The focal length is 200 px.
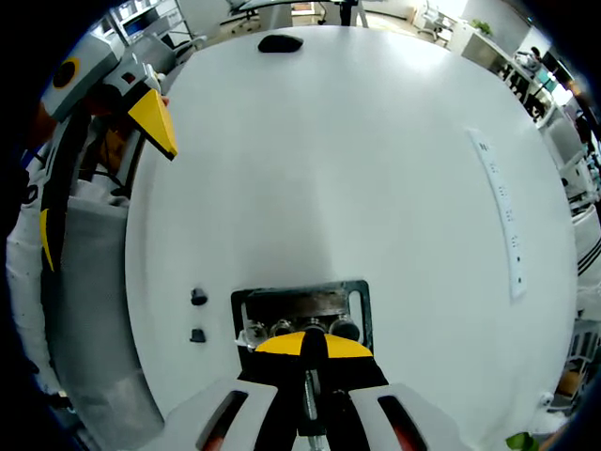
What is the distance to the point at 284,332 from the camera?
0.14 m

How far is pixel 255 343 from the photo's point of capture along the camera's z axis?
0.445 ft

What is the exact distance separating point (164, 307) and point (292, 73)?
1.307ft

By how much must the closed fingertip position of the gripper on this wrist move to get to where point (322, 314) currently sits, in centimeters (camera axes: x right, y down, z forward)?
(0.6, -0.5, 1.7)

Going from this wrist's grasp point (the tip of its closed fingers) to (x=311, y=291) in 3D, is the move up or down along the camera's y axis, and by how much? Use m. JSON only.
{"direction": "up", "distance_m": 0.021}

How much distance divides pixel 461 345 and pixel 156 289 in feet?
1.29

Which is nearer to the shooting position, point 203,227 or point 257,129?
point 203,227

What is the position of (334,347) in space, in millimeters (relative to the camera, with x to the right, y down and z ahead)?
(12, 53, 87)

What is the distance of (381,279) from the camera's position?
0.19m

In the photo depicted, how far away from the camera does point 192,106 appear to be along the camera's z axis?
0.24m

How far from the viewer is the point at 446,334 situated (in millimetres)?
175

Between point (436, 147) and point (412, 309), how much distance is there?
0.22m

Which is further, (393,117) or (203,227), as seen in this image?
(393,117)

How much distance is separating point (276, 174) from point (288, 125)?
0.08 m

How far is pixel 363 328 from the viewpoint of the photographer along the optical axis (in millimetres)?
178

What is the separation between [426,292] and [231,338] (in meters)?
0.22

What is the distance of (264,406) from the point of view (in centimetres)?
4.5

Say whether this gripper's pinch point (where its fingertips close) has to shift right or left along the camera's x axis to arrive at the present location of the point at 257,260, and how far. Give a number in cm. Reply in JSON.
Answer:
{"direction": "left", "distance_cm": 5.6}

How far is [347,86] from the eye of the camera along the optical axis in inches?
9.49

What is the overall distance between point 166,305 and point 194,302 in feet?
0.18

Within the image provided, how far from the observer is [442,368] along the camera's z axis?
6.56 inches

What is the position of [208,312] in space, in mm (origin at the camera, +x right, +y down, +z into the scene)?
(-109, 79, 186)

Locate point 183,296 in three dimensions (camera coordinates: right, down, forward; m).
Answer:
(-0.145, 0.066, 0.189)

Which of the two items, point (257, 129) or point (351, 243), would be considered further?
point (257, 129)

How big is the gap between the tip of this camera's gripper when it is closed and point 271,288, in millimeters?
76
